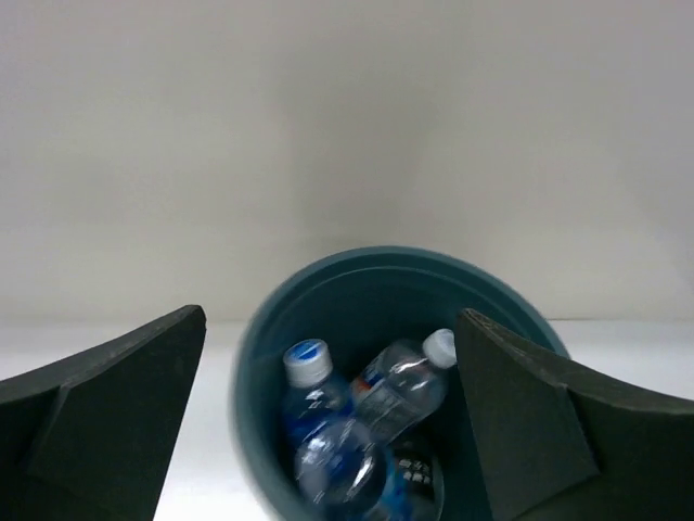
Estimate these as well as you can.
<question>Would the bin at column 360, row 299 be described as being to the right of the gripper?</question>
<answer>yes</answer>
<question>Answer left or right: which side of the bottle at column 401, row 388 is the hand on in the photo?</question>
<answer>left</answer>
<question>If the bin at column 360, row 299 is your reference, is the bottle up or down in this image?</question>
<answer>down</answer>
